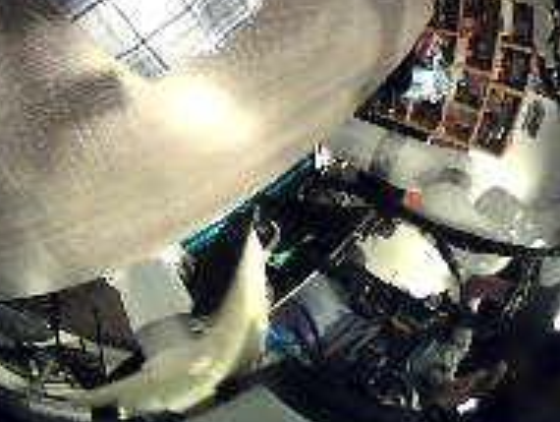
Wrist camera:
The surface at 228,63 appears at a camera distance of 142 millimeters.
The scene depth at the surface at 437,87 is 1262 millimeters.
The surface at 216,87 sits 150 millimeters from the camera.
Along the camera's viewing axis, the surface at 399,149 is 387 millimeters out.
The photo places the surface at 243,1 at a depth of 85 millimeters.
